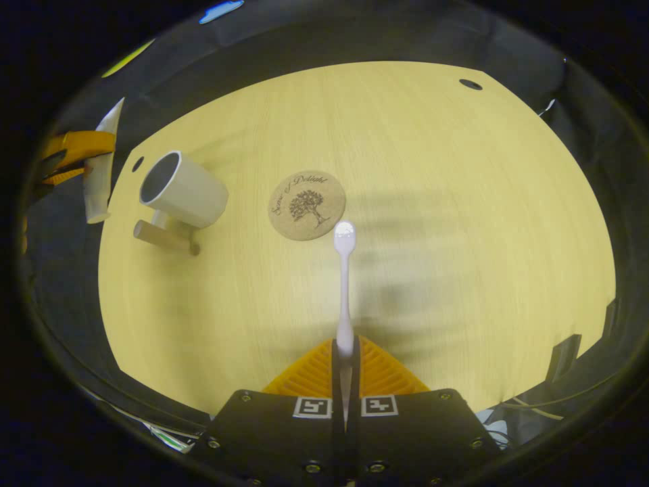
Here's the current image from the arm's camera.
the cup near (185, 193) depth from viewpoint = 187 mm
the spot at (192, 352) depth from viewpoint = 209 mm
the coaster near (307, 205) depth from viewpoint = 224 mm
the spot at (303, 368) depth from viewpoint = 98 mm
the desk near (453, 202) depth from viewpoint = 197 mm
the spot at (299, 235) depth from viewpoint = 218 mm
